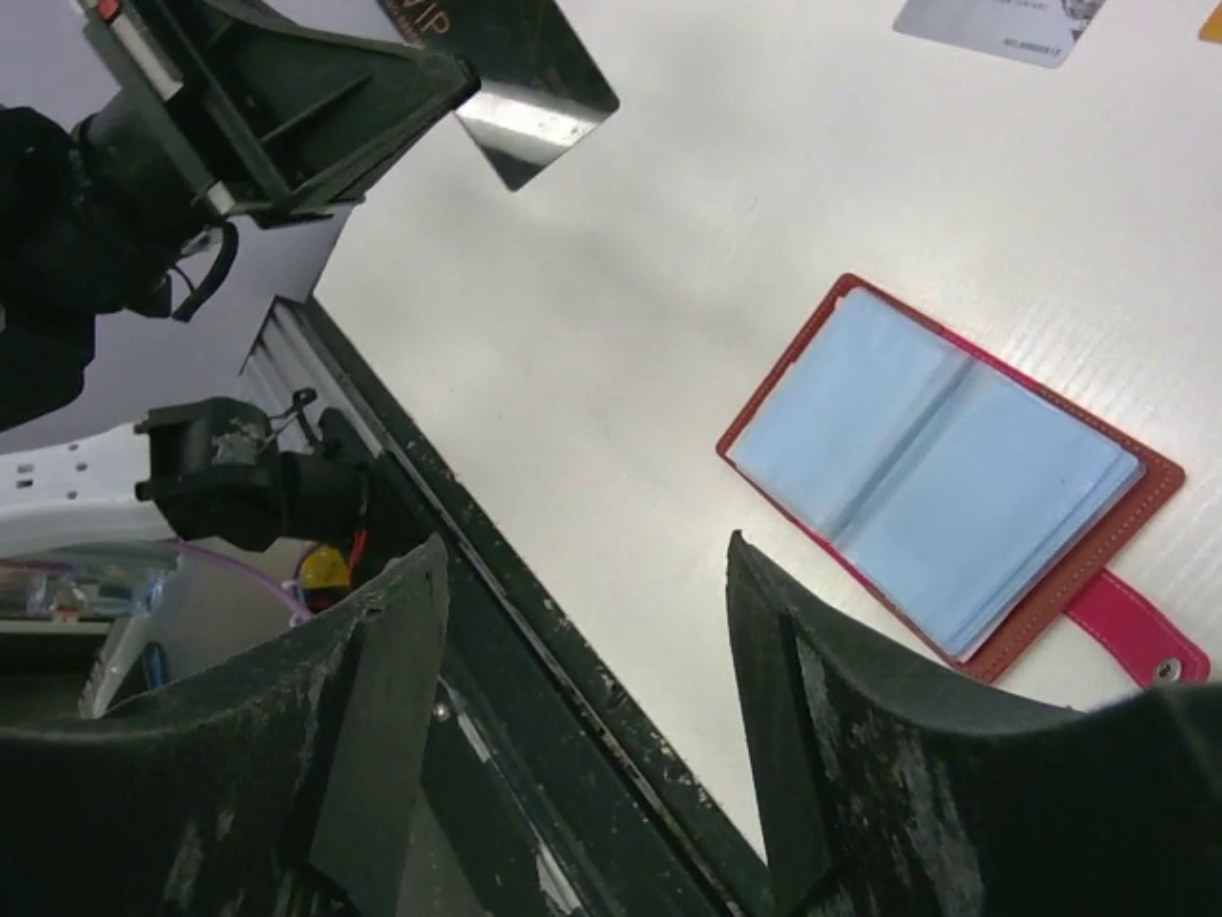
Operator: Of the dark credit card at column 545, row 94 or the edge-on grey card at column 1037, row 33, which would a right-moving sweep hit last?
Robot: the edge-on grey card
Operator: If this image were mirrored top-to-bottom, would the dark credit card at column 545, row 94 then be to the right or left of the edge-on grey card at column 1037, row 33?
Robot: left
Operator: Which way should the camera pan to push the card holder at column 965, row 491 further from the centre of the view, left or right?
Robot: left
